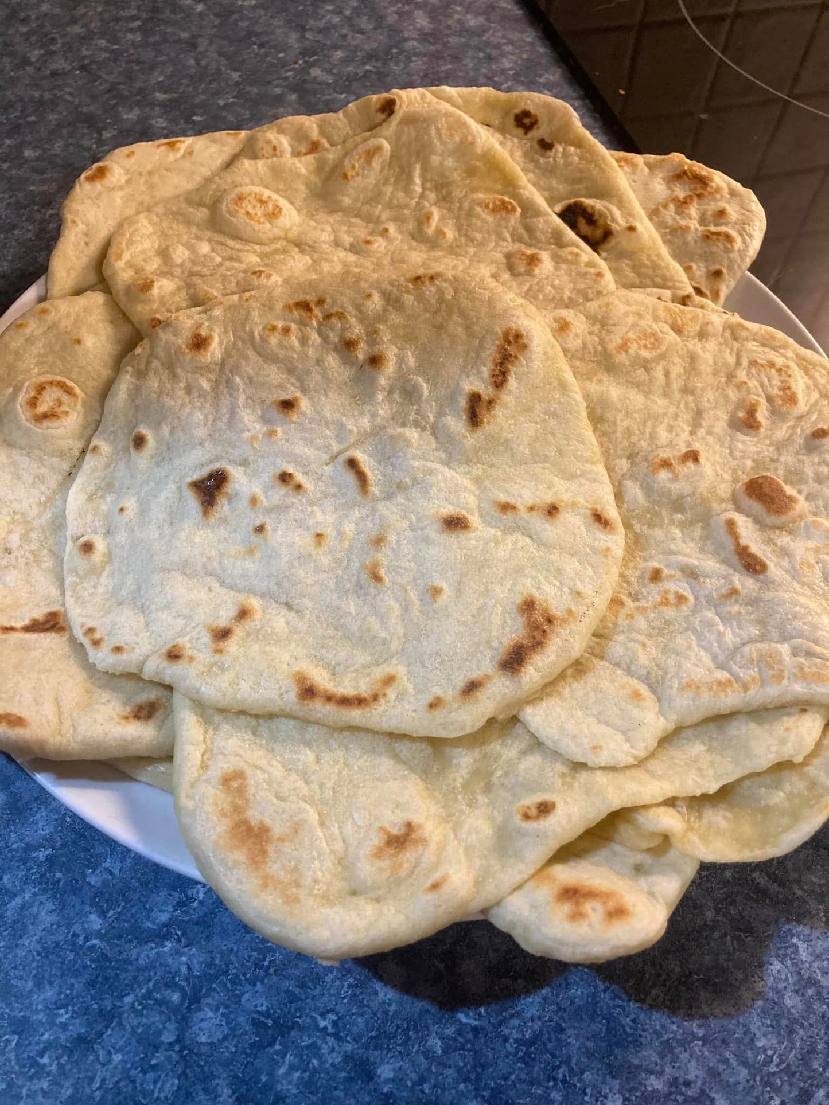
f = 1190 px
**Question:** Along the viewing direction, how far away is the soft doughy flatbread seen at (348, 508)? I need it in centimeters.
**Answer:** 39.7 cm

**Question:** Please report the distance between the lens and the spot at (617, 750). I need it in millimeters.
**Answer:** 353 mm

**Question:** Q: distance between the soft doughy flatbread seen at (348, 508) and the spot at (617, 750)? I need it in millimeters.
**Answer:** 118 mm

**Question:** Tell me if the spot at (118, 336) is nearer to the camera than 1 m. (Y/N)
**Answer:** Y

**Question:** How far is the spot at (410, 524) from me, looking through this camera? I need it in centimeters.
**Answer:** 38.9 cm

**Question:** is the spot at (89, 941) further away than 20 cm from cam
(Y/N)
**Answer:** Y

